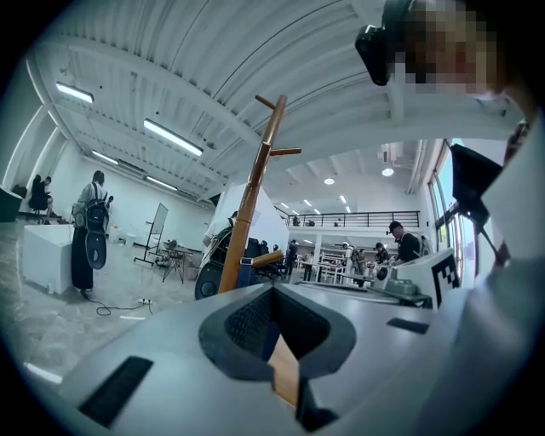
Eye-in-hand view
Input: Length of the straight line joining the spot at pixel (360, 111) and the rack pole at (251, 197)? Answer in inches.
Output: 77.9
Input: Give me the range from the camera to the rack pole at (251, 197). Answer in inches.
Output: 10.4
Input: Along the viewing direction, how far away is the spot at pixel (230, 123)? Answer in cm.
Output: 158.0
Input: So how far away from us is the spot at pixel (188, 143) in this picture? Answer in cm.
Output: 184.8
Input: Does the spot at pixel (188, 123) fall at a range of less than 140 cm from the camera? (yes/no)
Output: No.
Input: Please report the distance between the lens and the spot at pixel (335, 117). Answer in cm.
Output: 135.0
